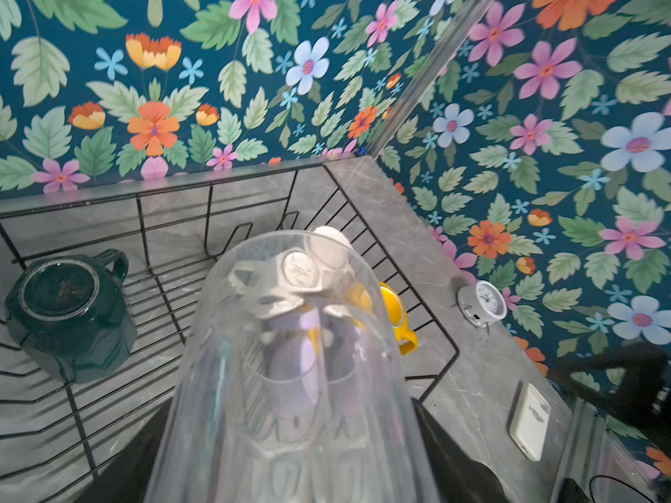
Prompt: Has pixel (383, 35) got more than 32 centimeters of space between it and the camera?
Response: Yep.

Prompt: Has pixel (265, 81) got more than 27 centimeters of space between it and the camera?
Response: Yep.

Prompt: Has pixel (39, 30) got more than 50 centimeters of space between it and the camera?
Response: Nope.

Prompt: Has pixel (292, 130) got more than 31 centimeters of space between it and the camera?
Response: Yep.

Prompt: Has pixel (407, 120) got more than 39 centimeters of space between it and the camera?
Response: Yep.

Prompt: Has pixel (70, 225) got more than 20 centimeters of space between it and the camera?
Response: Yep.

